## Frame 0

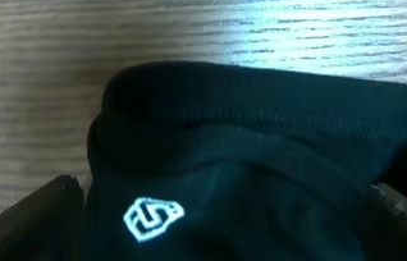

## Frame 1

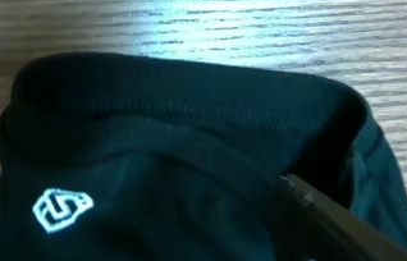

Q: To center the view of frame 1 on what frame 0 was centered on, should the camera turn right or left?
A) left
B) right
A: A
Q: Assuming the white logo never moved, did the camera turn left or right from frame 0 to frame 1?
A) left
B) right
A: B
